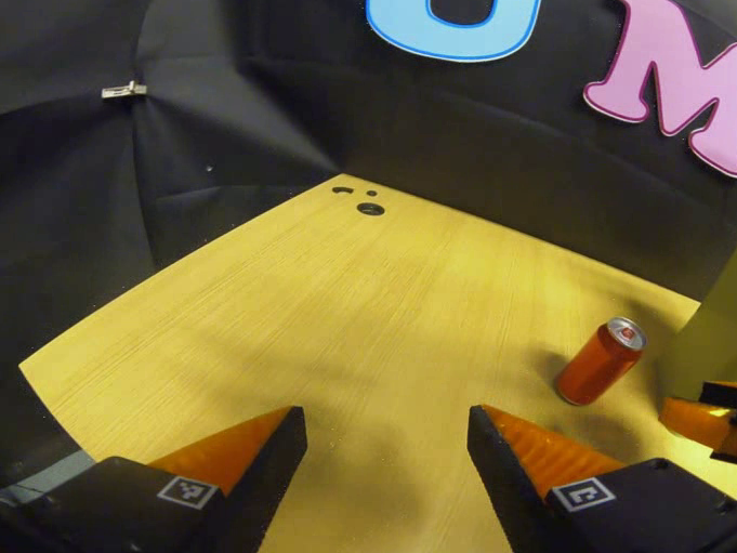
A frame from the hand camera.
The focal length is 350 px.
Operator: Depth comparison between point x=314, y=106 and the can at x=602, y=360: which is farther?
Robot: Point x=314, y=106
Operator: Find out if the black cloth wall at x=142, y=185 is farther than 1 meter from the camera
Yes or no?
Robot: No
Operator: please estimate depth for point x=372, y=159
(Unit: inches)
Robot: Approximately 25.8 inches
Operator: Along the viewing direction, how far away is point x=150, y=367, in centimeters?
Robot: Approximately 27.9 centimeters
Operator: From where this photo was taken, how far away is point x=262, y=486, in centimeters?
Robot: Approximately 9.1 centimeters
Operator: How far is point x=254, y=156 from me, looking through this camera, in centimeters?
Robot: Approximately 67.4 centimeters
